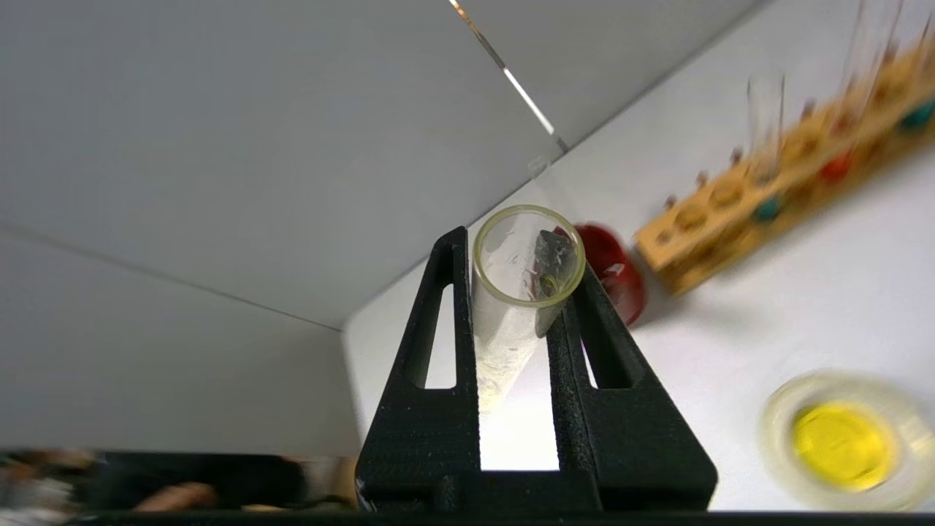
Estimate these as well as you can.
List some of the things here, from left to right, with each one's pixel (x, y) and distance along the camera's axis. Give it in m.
- red cup: [621, 280], 0.378 m
- wooden test tube rack: [730, 216], 0.346 m
- glass test tube: [765, 90], 0.449 m
- clear dish with yellow liquid: [835, 440], 0.335 m
- glass test tube: [876, 20], 0.416 m

